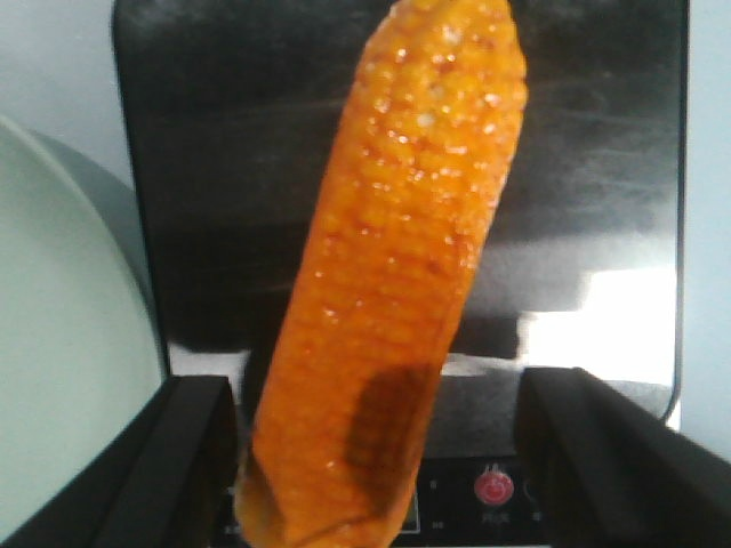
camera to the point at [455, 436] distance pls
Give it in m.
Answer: 0.165 m
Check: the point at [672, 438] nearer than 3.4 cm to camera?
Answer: no
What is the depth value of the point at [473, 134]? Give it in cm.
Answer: 10.4 cm
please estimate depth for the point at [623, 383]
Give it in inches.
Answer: 5.9 in
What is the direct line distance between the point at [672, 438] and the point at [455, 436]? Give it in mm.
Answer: 87 mm
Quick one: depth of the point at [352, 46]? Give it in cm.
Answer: 13.6 cm
